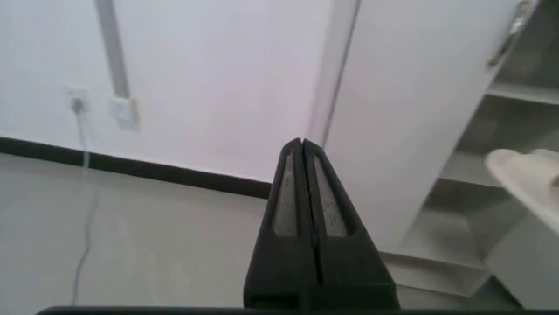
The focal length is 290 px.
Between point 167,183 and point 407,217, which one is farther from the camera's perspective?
point 167,183

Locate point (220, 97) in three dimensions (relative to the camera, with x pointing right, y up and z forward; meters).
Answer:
(-0.152, 0.167, 0.743)

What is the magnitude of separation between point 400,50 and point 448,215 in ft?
1.78

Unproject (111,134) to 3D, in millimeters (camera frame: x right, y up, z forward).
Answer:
(-497, 81, 838)

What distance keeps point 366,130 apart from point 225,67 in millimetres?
397

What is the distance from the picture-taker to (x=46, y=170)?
34.79 inches

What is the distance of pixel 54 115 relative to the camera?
2.695 feet

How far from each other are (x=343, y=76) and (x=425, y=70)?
0.12 metres

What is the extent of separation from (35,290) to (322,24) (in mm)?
881

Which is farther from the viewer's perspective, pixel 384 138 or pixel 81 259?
pixel 81 259

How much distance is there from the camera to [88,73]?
74.0 centimetres

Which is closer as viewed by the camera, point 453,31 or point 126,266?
point 453,31

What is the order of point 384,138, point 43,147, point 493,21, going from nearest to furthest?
point 493,21
point 384,138
point 43,147

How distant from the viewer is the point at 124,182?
2.873 ft

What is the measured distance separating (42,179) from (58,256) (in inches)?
11.68

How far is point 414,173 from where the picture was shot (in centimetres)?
52.7

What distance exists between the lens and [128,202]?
830mm

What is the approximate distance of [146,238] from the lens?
756 mm

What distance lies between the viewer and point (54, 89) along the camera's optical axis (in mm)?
775

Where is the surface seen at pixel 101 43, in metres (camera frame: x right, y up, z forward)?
(-0.427, 0.285, 0.678)

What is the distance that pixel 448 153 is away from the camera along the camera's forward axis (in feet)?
1.62

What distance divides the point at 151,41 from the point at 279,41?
309 mm

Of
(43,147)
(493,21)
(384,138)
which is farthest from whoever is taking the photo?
(43,147)
